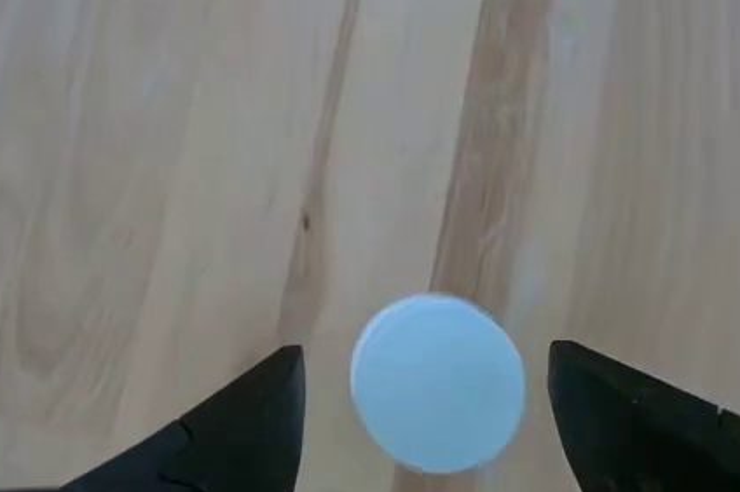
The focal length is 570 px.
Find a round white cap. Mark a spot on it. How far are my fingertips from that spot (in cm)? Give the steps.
Where the fingertips would meet: pixel (423, 361), depth ~ 11.0 cm
Round white cap: pixel (438, 377), depth ~ 11.9 cm
Ahead = object depth - fingertip depth = 11.9 - 11.0 = 0.9 cm
Right of the fingertips ~ 0.4 cm
Down from the fingertips ~ 0.5 cm
Total distance = sqrt(ahead**2 + right**2 + down**2) = sqrt(0.9**2 + 0.4**2 + 0.5**2) = 1.1 cm
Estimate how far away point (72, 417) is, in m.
0.189
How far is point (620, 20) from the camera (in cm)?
19.9
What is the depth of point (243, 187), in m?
0.195
